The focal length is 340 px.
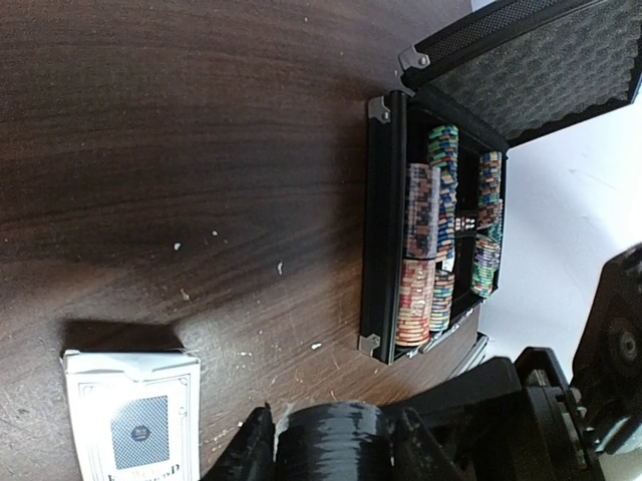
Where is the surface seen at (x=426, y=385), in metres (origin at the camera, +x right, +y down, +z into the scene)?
(0.124, 0.172, 0.397)

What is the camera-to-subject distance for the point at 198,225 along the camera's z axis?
15.7 cm

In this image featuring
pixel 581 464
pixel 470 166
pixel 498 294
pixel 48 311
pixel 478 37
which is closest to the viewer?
pixel 581 464

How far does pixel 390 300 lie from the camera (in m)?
0.242

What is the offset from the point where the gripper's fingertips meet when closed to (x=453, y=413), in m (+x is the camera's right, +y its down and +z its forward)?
(0.043, 0.005, 0.012)

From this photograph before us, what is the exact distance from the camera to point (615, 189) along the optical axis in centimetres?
37.4

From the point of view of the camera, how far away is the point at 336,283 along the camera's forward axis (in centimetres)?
23.9

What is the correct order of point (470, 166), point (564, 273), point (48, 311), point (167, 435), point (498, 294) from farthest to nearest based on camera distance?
point (498, 294)
point (564, 273)
point (470, 166)
point (167, 435)
point (48, 311)

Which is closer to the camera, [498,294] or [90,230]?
[90,230]

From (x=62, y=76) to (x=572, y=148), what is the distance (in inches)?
22.52

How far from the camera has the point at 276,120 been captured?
18.2 centimetres

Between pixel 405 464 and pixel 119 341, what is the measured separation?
132 millimetres

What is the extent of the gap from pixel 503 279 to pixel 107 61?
0.580 m

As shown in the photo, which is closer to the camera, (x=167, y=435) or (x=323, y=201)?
(x=167, y=435)

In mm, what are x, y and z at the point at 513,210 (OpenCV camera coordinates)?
(290, -62, 479)

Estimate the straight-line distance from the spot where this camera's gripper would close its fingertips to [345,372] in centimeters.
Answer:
17.6

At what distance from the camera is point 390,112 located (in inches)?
8.82

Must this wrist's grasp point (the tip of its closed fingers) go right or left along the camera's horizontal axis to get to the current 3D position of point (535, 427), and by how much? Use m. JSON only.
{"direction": "right", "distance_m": 0.072}

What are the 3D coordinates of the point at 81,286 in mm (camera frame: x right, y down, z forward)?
(-106, 15, 117)

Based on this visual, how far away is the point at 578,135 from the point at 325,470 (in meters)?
0.539

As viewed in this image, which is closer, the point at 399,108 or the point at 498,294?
the point at 399,108

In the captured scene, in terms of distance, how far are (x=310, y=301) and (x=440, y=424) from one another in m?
0.131

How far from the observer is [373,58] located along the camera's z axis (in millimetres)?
238

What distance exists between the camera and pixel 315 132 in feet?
0.673

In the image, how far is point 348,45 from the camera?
0.216 meters

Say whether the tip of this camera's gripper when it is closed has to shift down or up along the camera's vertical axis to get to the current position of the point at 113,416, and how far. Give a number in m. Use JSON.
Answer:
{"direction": "down", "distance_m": 0.018}

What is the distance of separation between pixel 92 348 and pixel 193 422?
2.38 inches
